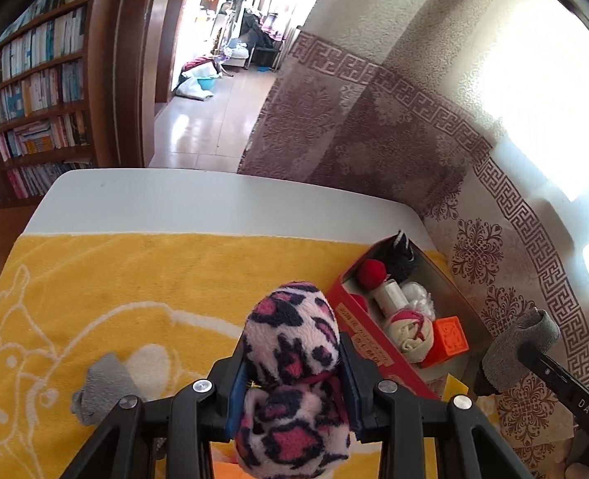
If I'm looking through this camera, how far away is the black sock near (x=398, y=256)? (Unit: mm) Roughly is fine. -> 344
Along the camera's viewing axis, how much farther is the patterned curtain near (x=374, y=147) than the red box near (x=357, y=324)? (Unit: mm) Roughly is fine. -> 229
I want the depth gap: how far behind the yellow towel near (x=126, y=279) is the red ball near (x=371, y=272)? (Unit: mm) Roughly is fine. -> 77
From where this photo was taken, how far away is the white table near (x=167, y=197)? (Unit: mm) Roughly is fine. -> 359
Distance between the white table near (x=167, y=197) and the patterned curtain near (x=374, y=147) please
(Unit: mm) Roughly is fine. -> 402
Given the orange cube near (x=450, y=336) and point (x=329, y=421), return the one farther from the camera. -> orange cube near (x=450, y=336)
Find the distance between point (x=422, y=170) and the orange cube near (x=450, y=336). (Unit: mm) Roughly is fine. -> 339
